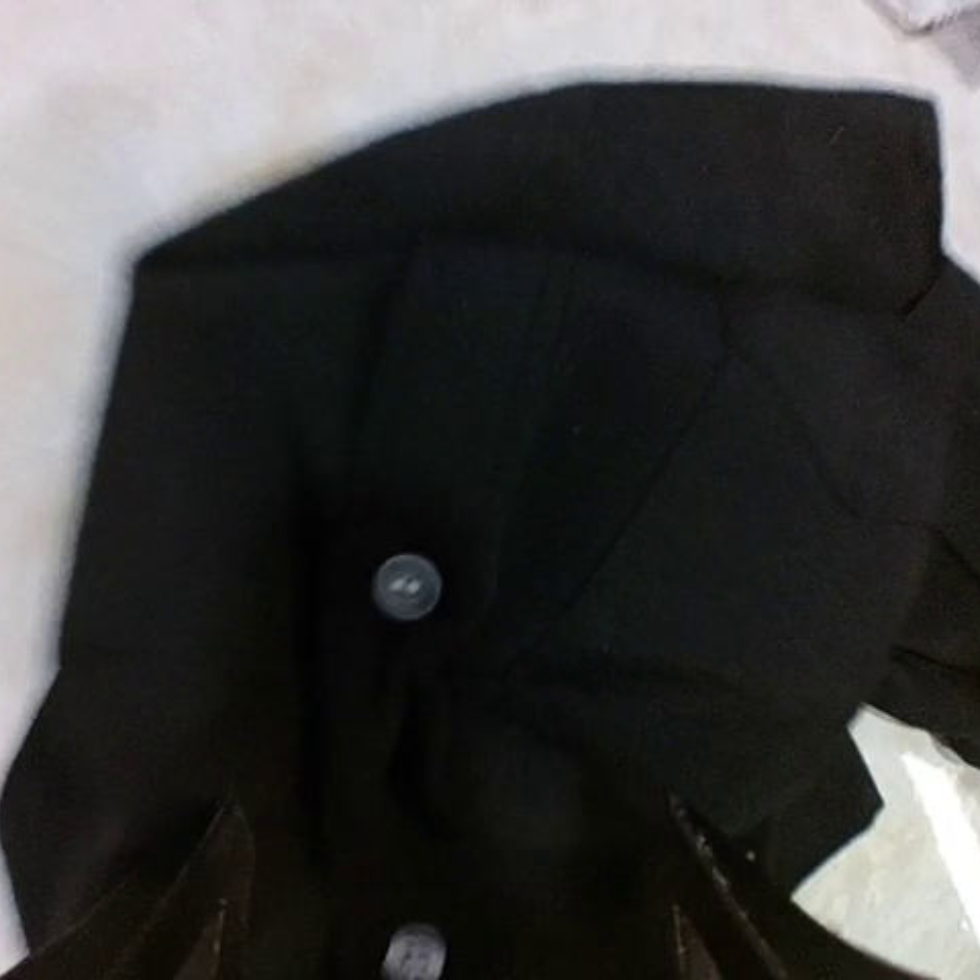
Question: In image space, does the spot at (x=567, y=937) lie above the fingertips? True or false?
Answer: False.

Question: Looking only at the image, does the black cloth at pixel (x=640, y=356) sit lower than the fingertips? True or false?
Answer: False.

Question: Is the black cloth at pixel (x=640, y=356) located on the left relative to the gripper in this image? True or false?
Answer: false

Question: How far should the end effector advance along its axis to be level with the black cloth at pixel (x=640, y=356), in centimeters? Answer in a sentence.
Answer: The along-axis distance from the fingertips to the black cloth at pixel (x=640, y=356) works out to 9.2 centimeters.

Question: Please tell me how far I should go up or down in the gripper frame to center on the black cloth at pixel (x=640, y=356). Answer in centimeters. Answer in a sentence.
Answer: The up/down offset of the black cloth at pixel (x=640, y=356) from the tool axis, in the end effector's frame, is 4.7 centimeters up.

